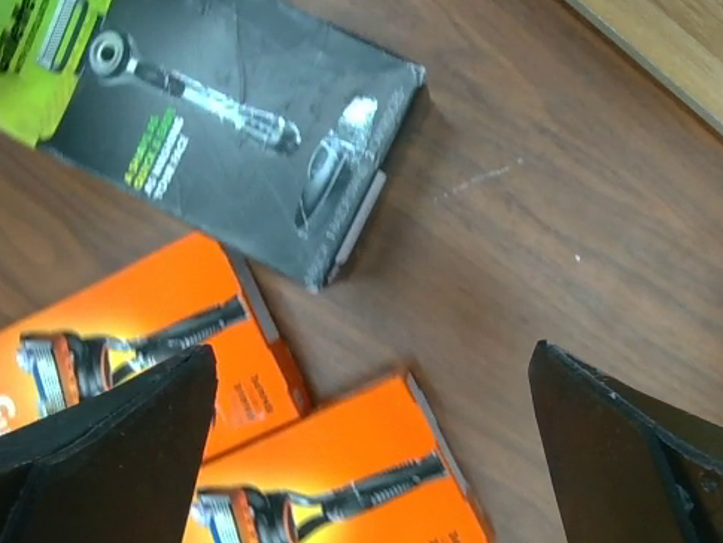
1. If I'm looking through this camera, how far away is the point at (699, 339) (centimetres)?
26.3 centimetres
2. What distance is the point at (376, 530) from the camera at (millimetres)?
268 millimetres
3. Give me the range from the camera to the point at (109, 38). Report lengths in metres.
0.247 metres
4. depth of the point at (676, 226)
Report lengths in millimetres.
262 millimetres
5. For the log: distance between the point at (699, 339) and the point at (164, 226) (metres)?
0.265 metres
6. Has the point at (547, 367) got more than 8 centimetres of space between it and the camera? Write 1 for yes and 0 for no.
1
